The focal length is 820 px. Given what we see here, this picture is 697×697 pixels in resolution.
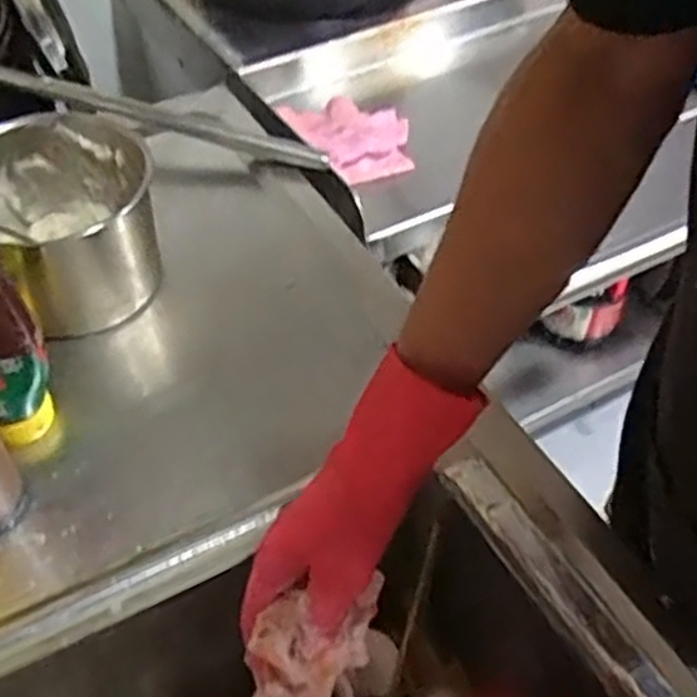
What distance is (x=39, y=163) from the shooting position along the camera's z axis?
782mm

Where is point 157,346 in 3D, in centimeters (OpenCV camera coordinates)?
(-17.9, -0.1, 76.6)

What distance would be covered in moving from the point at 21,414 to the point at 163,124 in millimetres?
431

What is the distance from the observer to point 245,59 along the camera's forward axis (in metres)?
1.04

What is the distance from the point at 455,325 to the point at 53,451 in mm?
364

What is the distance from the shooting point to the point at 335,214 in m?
0.91

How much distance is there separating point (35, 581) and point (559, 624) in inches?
14.40

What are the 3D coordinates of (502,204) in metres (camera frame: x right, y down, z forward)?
(0.084, -0.078, 0.463)

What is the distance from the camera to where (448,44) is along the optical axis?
3.847 feet

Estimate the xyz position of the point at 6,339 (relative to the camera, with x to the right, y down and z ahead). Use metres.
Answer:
(-0.237, -0.006, 0.565)

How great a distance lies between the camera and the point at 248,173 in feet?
3.00

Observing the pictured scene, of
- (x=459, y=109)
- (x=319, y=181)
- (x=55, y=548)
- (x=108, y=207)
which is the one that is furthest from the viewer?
(x=459, y=109)

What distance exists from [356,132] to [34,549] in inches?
25.11

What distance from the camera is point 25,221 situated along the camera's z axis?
780 mm

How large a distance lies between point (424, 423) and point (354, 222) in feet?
1.58

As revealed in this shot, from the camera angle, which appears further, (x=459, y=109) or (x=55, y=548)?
(x=459, y=109)

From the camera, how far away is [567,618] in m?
0.55

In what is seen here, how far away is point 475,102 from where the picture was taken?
48.53 inches

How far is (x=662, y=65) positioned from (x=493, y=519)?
1.048 feet

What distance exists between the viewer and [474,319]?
48.3 centimetres

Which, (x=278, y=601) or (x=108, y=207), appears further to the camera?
(x=108, y=207)

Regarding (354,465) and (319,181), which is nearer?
(354,465)

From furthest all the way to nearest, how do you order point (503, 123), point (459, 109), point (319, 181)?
point (459, 109)
point (319, 181)
point (503, 123)
